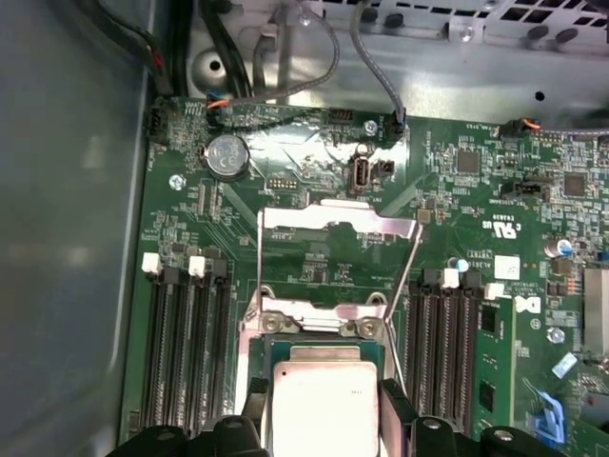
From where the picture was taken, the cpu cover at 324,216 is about 5.4 in away.
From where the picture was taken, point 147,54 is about 6.0 in away.
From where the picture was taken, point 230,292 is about 7.2 in away.
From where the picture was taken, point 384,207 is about 7.5 in away.
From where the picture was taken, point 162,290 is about 7.0 in away.
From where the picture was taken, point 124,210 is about 6.8 in away.
